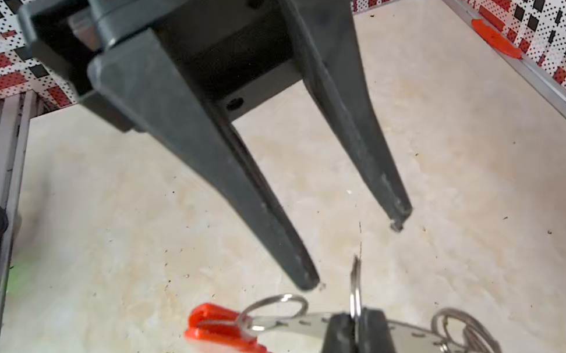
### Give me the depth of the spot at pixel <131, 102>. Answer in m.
0.111 meters

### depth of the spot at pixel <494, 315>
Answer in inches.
14.8 inches

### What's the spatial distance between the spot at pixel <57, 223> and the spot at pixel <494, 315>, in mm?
513 millimeters

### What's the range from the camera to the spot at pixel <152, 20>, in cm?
11.1 centimeters

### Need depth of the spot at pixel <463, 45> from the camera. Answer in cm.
58.6 centimeters

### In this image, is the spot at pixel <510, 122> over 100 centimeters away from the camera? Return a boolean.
false

